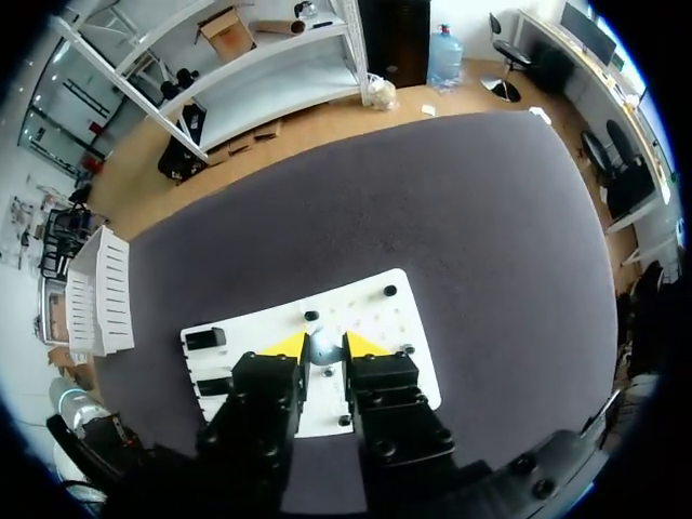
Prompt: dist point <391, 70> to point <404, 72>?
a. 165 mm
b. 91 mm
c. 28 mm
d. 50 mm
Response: b

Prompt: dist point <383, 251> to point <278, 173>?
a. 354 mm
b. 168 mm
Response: b

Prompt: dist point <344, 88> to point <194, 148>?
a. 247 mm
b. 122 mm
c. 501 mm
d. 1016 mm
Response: d

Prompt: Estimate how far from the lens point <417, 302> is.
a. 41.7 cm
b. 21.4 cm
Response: b

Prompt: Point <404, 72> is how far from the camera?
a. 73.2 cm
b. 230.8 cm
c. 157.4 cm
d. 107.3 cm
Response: d

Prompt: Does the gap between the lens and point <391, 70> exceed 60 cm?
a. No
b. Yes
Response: b

